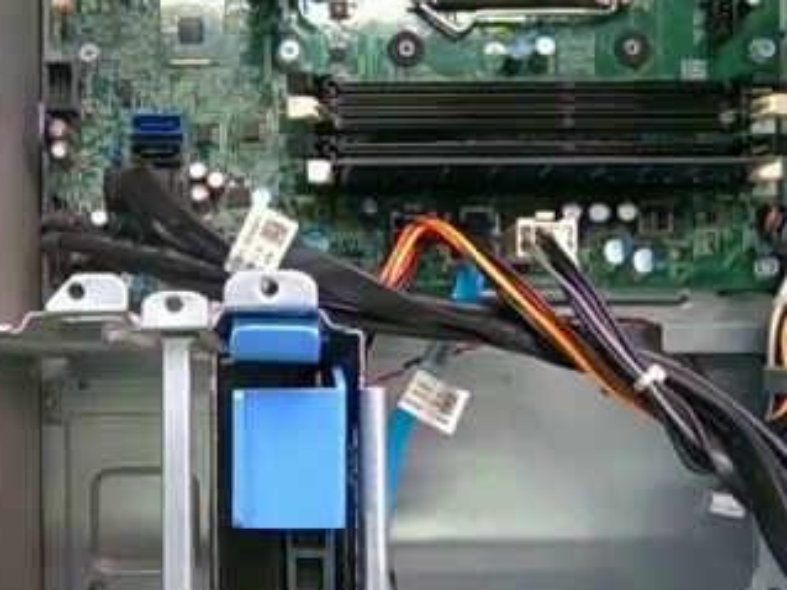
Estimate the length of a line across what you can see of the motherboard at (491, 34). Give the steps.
Real span ≈ 24.4 cm
Edges: (50, 34), (783, 34)
Span in the image = 783 - 50 = 733 px
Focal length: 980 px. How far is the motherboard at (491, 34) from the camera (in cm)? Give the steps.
Depth = focal length * real span / span in the image = 980 * 24.4 / 733 = 32.6 cm
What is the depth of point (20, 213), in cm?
29.6
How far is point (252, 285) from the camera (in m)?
0.181
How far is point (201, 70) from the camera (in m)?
0.323
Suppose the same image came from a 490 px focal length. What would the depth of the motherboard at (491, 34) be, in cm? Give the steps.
Depth = focal length * real span / span in the image = 490 * 24.4 / 733 = 16.3 cm
